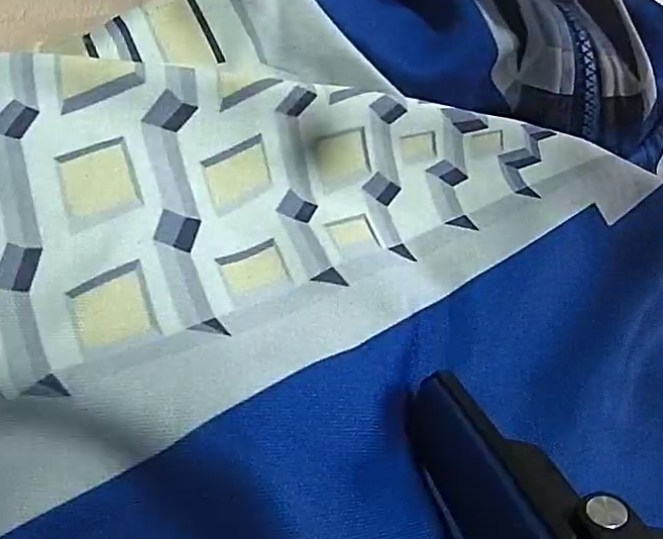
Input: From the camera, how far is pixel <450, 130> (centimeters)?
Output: 14.3cm
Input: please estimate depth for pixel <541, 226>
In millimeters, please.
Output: 143mm
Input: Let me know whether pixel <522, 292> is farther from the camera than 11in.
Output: nope
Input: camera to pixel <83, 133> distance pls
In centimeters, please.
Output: 11.5cm
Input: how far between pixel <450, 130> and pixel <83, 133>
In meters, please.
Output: 0.083m
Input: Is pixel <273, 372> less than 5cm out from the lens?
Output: nope
